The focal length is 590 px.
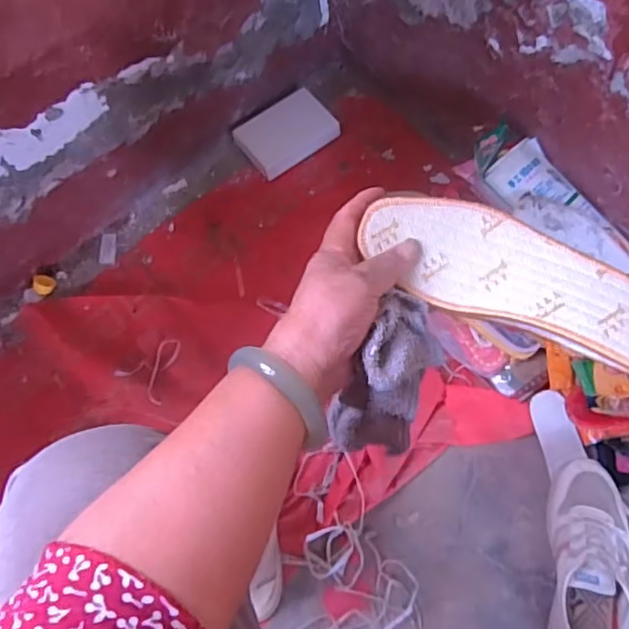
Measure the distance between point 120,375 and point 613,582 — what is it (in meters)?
0.68

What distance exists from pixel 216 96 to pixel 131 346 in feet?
1.35

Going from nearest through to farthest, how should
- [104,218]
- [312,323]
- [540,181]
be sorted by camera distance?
1. [312,323]
2. [540,181]
3. [104,218]

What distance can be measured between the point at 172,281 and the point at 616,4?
2.254 feet

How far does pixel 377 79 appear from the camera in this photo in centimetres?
100.6

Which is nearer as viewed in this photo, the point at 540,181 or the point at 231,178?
the point at 540,181

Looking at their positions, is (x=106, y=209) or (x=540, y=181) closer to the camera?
(x=540, y=181)

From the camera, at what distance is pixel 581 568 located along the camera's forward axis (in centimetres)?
67.6

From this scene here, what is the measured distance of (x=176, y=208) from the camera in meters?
0.97

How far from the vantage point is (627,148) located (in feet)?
2.19

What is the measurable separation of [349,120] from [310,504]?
62.1cm

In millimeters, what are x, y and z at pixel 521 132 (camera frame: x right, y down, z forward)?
(290, -256, 783)

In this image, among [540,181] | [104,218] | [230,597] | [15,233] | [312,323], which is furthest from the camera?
[104,218]

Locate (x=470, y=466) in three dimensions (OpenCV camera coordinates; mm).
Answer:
(211, 201, 791)

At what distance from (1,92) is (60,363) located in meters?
0.39

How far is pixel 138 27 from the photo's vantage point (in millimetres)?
730

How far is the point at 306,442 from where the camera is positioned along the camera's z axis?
349mm

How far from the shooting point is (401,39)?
0.88 meters

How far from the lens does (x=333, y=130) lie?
3.228 ft

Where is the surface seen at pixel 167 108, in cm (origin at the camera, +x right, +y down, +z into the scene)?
(-21.9, -31.0, 87.3)

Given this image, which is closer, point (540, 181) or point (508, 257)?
point (508, 257)

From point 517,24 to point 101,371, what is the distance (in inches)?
28.68

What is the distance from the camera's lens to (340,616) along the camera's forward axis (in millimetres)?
746
